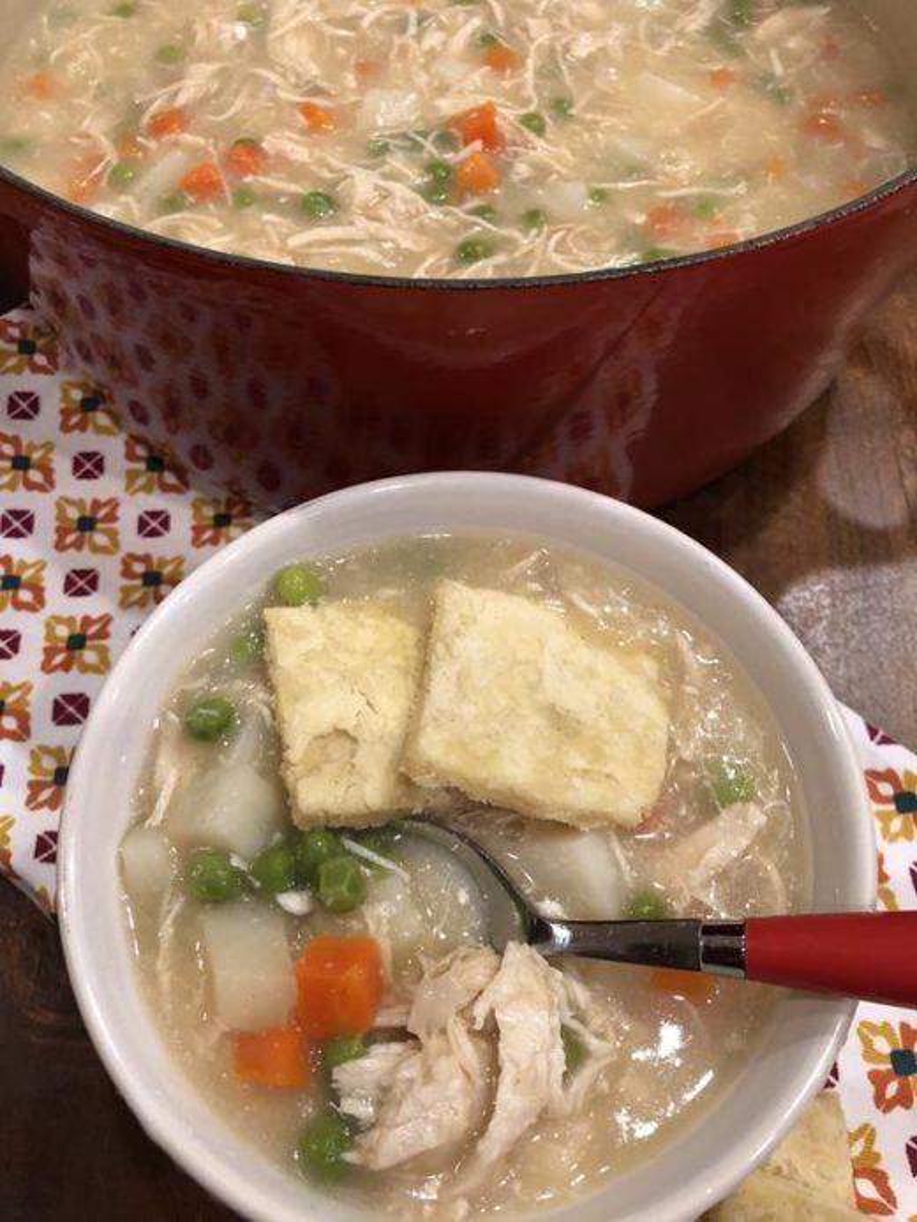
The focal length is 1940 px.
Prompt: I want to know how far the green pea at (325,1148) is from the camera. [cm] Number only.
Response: 29.6

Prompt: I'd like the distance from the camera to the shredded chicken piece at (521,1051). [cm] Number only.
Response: 29.3

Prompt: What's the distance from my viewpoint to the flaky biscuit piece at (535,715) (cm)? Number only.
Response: 31.8

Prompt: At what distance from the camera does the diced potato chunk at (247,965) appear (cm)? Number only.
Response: 31.0

